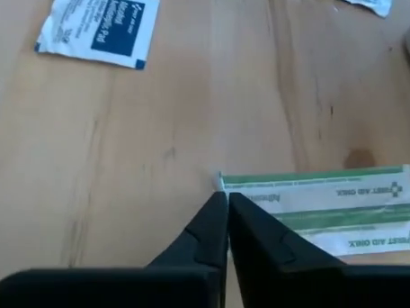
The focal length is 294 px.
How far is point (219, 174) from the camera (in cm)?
12.2
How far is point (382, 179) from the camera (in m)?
0.13
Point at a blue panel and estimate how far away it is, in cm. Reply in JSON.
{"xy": [119, 30], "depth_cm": 14.4}
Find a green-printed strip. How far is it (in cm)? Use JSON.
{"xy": [333, 207], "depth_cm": 11.9}
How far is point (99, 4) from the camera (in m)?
0.15
